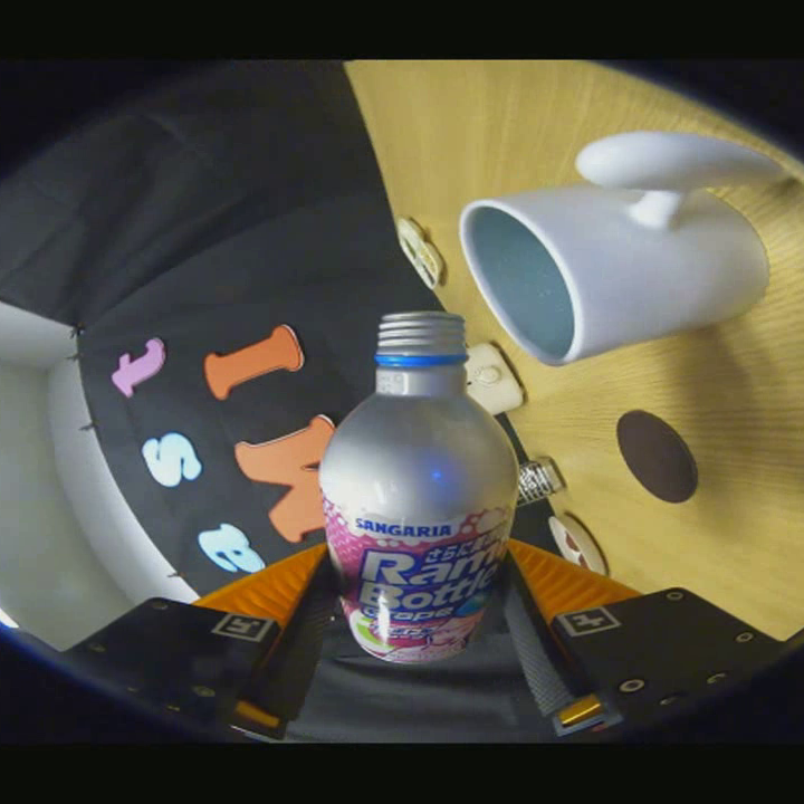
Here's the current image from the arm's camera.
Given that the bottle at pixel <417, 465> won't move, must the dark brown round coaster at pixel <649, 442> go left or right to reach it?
Left.
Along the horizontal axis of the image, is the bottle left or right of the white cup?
Left.
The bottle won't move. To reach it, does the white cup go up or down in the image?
Down.
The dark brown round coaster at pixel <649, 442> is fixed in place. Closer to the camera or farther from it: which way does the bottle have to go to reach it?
Farther.
